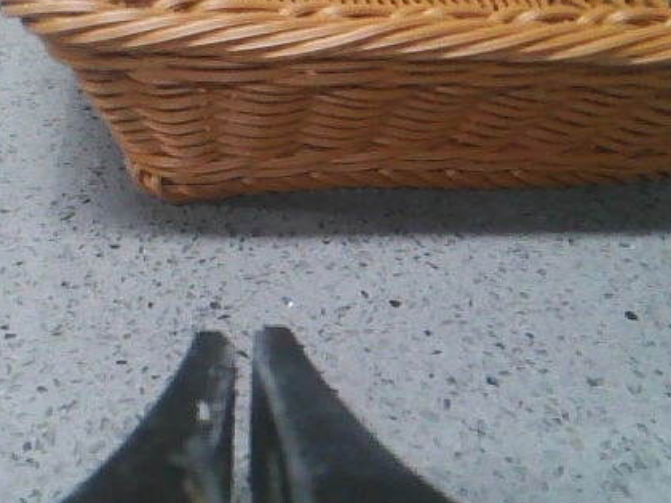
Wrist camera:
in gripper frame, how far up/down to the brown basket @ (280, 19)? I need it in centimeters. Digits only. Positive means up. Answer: 5
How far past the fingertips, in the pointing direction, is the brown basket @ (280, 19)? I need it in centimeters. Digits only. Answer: 7
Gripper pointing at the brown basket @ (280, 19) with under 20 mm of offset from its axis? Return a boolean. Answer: false
